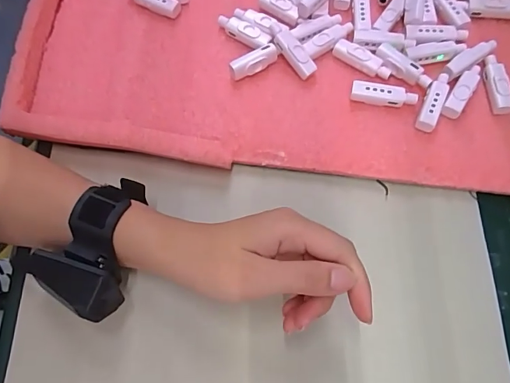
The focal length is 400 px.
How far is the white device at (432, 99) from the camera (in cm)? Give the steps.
Edges: (444, 73), (422, 131)
Actual size ≈ 5.4 cm
Size in pixels = √((444 − 422)² + (131 − 73)²) = 62 px
Distance from the camera = focal length × actual size / size in pixels = 400 × 5.4 / 62 = 34.8 cm
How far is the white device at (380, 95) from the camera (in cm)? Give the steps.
Edges: (351, 90), (418, 100)
Actual size ≈ 5.9 cm
Size in pixels = √((418 − 351)² + (100 − 90)²) = 68 px
Distance from the camera = focal length × actual size / size in pixels = 400 × 5.9 / 68 = 34.7 cm
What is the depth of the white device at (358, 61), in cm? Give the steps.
Edges: (335, 45), (390, 76)
Actual size ≈ 5.7 cm
Size in pixels = √((390 − 335)² + (76 − 45)²) = 63 px
Distance from the camera = focal length × actual size / size in pixels = 400 × 5.7 / 63 = 36.2 cm
